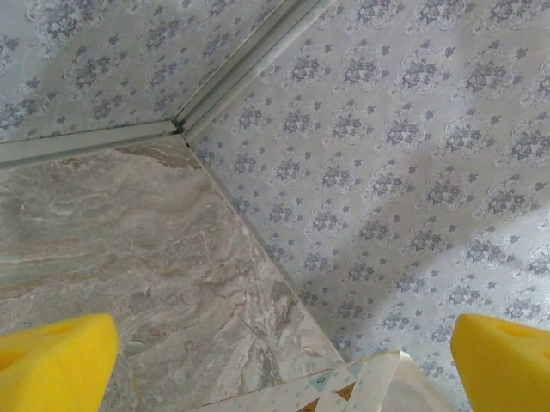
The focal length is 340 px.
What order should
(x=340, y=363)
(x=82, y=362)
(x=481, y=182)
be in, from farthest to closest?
(x=340, y=363) > (x=481, y=182) > (x=82, y=362)

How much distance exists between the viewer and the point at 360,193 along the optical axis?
58.0 cm

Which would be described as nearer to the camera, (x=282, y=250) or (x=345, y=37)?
(x=345, y=37)

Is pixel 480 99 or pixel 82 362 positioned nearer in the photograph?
pixel 82 362

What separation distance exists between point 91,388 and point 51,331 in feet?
0.058

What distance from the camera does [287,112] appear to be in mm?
581

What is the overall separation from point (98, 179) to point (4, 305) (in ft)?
0.581

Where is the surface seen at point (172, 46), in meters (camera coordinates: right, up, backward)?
(-0.133, 0.199, -0.417)

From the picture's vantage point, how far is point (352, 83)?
0.528m

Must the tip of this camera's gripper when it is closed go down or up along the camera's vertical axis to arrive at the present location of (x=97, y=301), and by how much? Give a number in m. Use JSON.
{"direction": "down", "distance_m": 0.062}

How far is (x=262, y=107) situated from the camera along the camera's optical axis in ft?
1.949

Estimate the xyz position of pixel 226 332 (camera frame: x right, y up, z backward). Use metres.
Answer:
(-0.070, -0.166, -0.444)

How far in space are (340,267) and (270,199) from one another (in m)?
0.185

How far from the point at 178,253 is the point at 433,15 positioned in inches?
18.87

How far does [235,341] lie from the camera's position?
1.467 ft

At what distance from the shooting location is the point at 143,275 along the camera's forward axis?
0.395 meters

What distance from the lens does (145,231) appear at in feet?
1.410

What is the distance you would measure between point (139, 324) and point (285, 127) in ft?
1.267

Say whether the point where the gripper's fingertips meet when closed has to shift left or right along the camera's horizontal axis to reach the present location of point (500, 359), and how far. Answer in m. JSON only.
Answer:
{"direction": "right", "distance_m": 0.048}

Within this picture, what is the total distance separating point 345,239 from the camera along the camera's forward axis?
0.616m

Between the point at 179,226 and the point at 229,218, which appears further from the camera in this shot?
the point at 229,218

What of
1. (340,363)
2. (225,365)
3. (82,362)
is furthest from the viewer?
(340,363)

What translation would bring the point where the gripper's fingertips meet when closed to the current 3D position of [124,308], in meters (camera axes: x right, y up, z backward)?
(-0.167, -0.074, -0.264)

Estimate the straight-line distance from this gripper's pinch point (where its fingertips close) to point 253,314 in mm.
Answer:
426

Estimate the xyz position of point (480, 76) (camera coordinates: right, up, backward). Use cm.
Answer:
(28.1, 18.1, -46.5)

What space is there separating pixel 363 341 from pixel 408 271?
182mm

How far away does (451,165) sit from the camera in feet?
1.685
